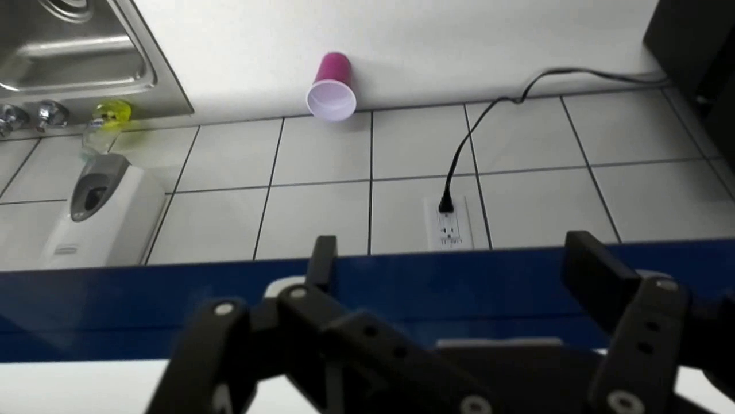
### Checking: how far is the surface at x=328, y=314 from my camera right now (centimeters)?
Approximately 10.3 cm

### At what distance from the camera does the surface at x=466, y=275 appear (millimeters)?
Approximately 280 mm

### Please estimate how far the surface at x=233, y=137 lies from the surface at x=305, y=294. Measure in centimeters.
Approximately 88.8 cm

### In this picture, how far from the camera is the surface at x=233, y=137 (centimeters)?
Approximately 93.6 cm

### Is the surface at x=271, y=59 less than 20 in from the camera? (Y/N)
N

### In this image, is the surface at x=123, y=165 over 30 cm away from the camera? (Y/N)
Y

